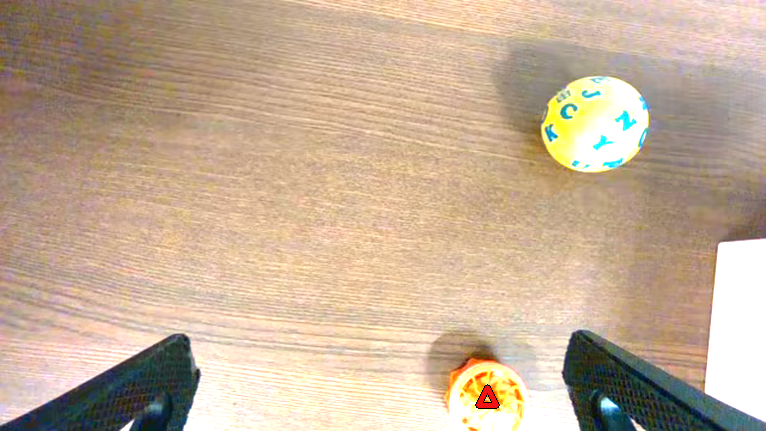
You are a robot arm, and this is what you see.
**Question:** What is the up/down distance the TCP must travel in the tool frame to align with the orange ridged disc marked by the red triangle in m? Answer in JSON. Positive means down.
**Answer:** {"down_m": 0.141}

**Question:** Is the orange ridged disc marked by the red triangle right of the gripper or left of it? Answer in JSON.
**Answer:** {"answer": "right"}

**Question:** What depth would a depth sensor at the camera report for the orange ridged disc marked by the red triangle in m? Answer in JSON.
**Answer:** {"answer_m": 0.248}

